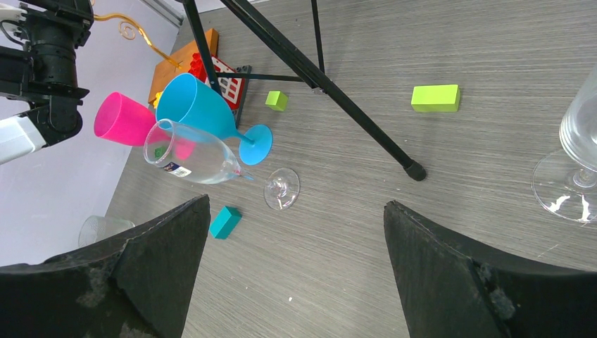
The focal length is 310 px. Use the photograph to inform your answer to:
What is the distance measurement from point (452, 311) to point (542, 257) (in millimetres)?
280

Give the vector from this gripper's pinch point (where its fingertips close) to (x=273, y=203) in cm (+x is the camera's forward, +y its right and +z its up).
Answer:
(32.6, -3.8, -3.6)

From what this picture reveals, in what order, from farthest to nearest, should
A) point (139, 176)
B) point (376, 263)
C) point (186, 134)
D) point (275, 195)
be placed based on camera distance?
point (139, 176) > point (275, 195) > point (376, 263) > point (186, 134)

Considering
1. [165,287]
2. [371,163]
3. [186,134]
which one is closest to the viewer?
[165,287]

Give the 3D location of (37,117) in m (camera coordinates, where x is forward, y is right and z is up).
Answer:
(0.457, -0.398, 0.079)

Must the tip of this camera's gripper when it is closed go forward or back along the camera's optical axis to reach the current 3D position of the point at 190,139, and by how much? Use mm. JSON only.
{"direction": "forward", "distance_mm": 160}

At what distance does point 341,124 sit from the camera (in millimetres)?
450

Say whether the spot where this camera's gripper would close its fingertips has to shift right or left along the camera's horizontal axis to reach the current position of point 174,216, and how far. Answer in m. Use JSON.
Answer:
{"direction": "left", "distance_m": 0.044}

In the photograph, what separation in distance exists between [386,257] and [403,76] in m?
0.242

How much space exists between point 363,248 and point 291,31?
1.369 feet

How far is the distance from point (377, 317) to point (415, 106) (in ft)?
0.842

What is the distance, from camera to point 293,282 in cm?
42.0

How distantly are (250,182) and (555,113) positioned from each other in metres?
0.413

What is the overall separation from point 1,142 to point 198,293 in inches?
14.43

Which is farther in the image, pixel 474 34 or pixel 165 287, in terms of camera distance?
pixel 474 34

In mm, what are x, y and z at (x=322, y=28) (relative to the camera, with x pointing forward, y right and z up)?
(526, 39, 246)

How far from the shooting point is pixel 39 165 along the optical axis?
69.2cm

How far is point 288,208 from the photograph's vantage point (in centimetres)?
46.0

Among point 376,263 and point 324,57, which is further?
point 324,57

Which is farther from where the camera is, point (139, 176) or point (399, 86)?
point (139, 176)

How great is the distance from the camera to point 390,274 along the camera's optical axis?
0.355m

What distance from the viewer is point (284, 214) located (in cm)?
46.1

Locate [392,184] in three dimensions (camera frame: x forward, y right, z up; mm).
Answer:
(383, 116, -18)

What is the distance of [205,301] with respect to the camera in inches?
19.60

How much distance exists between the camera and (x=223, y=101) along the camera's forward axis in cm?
43.0

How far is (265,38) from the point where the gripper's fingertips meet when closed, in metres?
0.201

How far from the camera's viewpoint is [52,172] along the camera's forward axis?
28.12 inches
